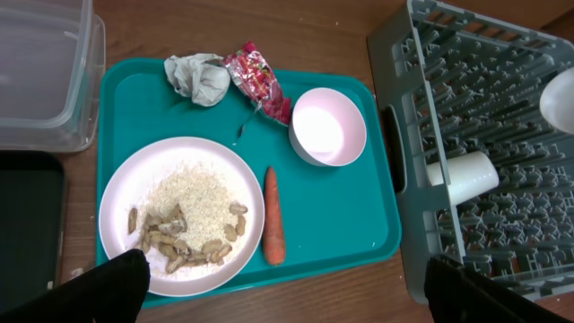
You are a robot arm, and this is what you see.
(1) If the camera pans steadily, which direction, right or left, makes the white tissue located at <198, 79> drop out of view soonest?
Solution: Right
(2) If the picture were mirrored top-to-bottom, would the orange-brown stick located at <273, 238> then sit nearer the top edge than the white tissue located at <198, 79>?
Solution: Yes
